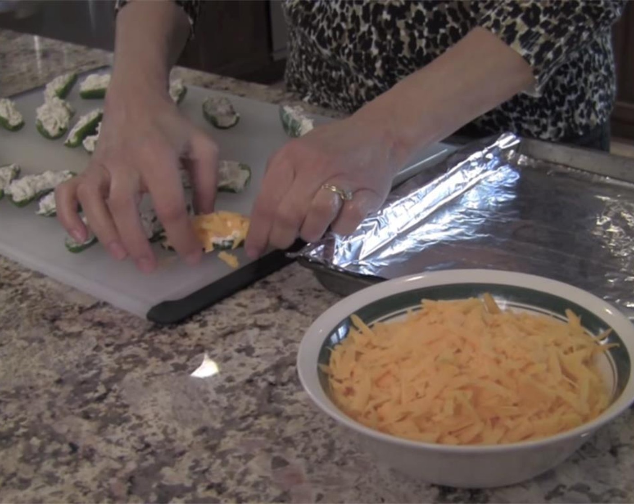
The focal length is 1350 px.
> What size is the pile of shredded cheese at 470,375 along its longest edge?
Around 17.0 cm
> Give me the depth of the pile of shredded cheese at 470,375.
Around 82.6 cm
